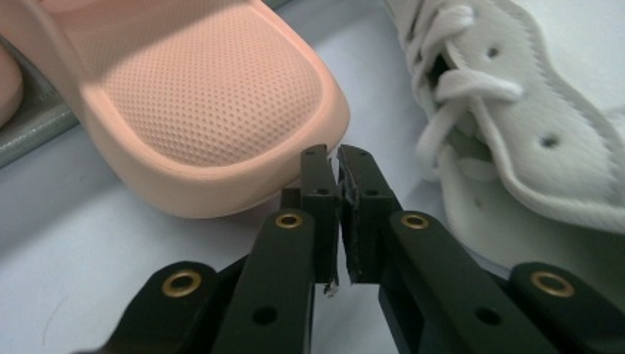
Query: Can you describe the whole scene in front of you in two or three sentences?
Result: My black gripper fingers point forward over a pale, smooth surface. Ahead and to the left is a peach-pink slipper with a textured footbed, with a bit of another peach-pink item at the left edge near a grey bar. On the right is a white lace-up sneaker with perforations and stitching.
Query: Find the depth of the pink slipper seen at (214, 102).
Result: The pink slipper seen at (214, 102) appears at a camera distance of 11.5 cm.
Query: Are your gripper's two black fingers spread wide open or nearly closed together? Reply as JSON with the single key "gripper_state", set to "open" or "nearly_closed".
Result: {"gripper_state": "nearly_closed"}
